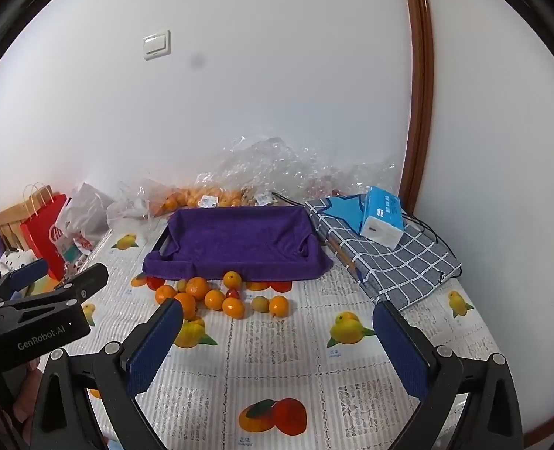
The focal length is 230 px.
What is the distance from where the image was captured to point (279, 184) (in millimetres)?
638

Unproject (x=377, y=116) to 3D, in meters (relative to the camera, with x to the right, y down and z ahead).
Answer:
(0.314, -0.345, 0.608)

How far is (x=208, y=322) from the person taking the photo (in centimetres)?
32.9

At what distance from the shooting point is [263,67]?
533 millimetres

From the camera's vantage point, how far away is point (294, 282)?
0.402 meters

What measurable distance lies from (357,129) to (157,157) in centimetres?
64.2

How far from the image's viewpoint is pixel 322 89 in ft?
1.874

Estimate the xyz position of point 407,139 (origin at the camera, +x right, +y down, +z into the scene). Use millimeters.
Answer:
(438, -295, 640)

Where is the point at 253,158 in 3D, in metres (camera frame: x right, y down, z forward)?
(-0.070, -0.199, 0.654)

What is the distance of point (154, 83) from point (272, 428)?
843mm

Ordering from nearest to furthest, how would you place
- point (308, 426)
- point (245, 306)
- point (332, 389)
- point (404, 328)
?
point (404, 328)
point (308, 426)
point (332, 389)
point (245, 306)

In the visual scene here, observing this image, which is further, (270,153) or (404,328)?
(270,153)

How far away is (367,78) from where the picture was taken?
544 mm

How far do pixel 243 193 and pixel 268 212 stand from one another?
12.2 cm

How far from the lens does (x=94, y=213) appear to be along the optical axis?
1.911 ft

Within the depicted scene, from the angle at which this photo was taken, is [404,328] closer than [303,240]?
Yes

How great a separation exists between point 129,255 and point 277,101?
572mm

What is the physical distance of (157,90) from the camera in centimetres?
53.9

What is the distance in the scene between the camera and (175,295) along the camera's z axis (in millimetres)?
328

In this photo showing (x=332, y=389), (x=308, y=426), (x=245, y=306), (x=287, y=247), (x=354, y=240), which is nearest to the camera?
(x=308, y=426)

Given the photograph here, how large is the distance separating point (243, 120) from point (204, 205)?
10.74 inches

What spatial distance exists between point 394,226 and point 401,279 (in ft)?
0.385

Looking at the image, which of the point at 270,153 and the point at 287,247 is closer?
the point at 287,247
